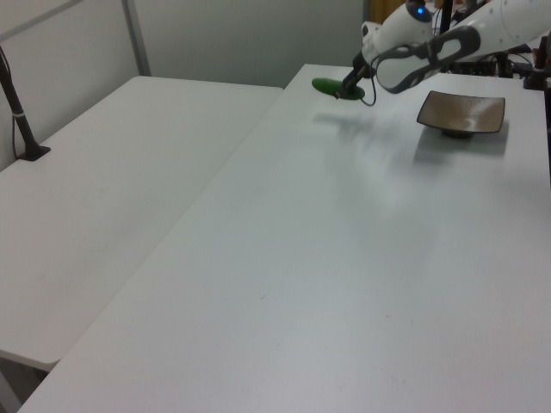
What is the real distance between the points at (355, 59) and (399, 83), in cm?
22.9
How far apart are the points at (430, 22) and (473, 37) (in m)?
0.186
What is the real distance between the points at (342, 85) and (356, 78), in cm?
4.3
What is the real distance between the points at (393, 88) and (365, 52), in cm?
17.5
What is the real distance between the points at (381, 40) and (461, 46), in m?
0.250
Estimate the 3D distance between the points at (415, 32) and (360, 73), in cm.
20.2
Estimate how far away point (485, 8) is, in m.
1.066
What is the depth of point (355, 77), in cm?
141.5
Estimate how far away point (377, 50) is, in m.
1.311
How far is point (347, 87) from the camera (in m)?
1.412
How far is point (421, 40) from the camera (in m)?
1.237
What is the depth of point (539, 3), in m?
0.981
